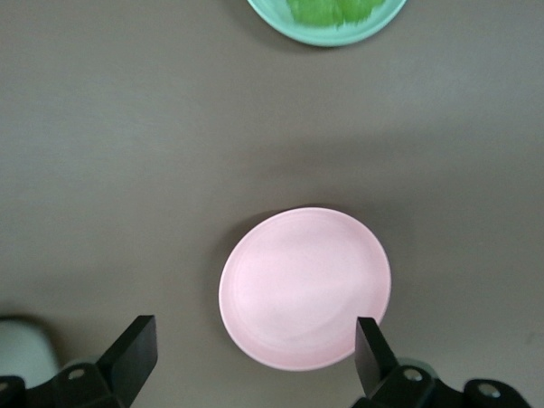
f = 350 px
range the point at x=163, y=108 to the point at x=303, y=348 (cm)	31.5
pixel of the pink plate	x=304, y=289
